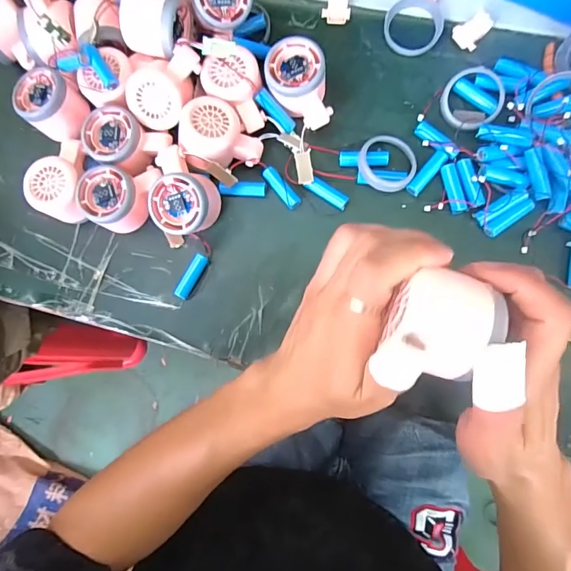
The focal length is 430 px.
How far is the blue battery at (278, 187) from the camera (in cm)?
44.9
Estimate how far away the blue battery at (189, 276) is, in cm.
44.9
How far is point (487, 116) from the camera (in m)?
0.427
